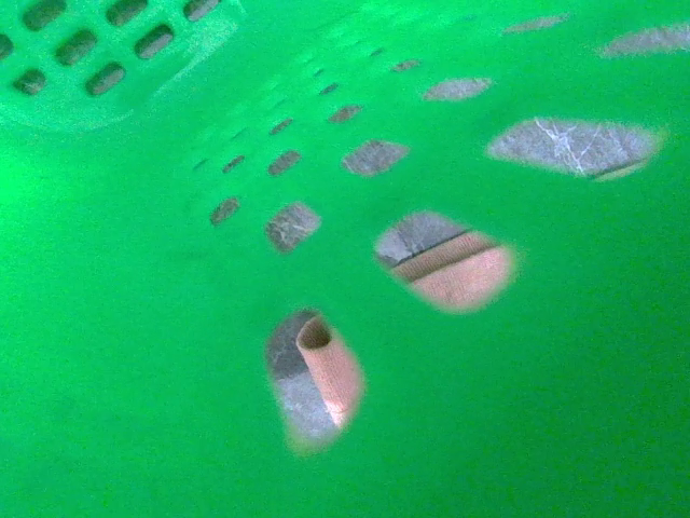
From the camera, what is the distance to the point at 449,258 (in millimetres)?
111

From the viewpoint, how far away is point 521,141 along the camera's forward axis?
109mm

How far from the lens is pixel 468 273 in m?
0.113

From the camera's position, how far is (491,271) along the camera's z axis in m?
0.115

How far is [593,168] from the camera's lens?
118 mm

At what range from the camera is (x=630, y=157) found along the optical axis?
0.395 ft

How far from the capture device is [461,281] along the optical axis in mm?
113
